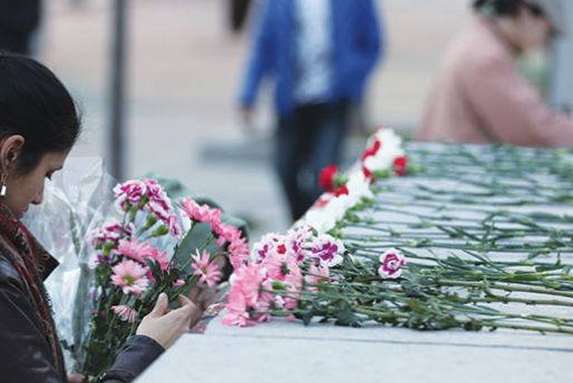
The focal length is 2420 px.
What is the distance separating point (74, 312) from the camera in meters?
5.08

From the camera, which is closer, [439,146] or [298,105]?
[439,146]

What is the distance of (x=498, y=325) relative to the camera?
430 centimetres

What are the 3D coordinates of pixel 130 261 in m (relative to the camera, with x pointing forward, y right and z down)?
(4.90, -0.32, 0.14)

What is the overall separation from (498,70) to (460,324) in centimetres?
563

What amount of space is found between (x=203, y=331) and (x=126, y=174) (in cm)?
1144

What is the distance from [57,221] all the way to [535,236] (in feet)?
3.84

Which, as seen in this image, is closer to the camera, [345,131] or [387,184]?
[387,184]

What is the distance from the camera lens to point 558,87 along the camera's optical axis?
1336 cm

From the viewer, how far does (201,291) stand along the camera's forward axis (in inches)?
195

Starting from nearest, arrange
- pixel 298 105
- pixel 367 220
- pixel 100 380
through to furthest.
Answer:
1. pixel 100 380
2. pixel 367 220
3. pixel 298 105

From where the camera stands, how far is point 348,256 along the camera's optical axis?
15.7 ft

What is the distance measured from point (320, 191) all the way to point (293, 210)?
195mm

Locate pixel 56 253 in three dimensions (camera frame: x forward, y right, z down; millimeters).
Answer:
(5212, -495, 133)

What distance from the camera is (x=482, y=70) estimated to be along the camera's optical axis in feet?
32.2

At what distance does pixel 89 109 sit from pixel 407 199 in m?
14.3

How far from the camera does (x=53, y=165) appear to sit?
4474 millimetres

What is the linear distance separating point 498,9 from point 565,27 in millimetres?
466

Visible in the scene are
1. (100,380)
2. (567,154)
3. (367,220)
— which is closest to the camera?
(100,380)

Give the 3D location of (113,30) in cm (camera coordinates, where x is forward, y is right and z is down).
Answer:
(1429, -102, -95)

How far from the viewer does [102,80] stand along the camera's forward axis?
23.3m

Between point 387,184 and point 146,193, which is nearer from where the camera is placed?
point 146,193

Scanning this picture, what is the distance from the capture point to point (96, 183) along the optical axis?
5.31 metres
